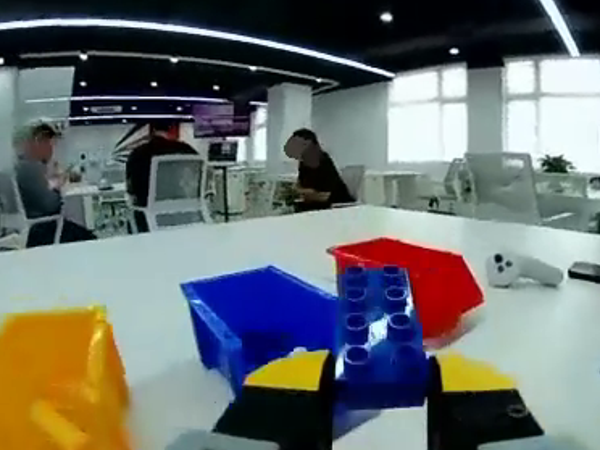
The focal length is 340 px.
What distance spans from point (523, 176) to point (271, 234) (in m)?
1.195

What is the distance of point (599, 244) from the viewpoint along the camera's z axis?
0.591 meters

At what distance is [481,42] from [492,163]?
11.118 ft

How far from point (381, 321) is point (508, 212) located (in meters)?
1.677

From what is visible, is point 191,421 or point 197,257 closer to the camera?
point 191,421

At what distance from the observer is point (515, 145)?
153.77 inches

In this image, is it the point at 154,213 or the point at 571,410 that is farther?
the point at 154,213

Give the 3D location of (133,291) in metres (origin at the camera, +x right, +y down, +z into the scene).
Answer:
(-0.275, 0.108, 0.501)

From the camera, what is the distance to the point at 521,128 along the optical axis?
3799 millimetres

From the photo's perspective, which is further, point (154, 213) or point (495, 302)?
point (154, 213)

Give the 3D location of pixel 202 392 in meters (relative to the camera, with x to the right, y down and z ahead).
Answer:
(-0.094, 0.150, 0.274)

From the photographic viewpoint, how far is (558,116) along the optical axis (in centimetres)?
334.5

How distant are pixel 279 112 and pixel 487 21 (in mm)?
3811

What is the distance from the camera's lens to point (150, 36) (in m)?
3.612

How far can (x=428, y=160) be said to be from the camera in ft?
16.450

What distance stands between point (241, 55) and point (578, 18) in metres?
4.576

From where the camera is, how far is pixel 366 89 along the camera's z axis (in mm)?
5611

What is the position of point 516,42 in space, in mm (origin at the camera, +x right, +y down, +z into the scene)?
(2797, -2443, 3379)

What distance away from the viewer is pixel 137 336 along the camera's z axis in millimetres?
365

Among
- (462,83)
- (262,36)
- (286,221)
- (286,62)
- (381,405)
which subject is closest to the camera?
(381,405)

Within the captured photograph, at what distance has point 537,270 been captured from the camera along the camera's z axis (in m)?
0.433

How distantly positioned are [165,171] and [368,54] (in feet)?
12.321

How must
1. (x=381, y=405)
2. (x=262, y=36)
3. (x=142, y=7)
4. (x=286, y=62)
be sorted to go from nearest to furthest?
(x=381, y=405), (x=142, y=7), (x=262, y=36), (x=286, y=62)
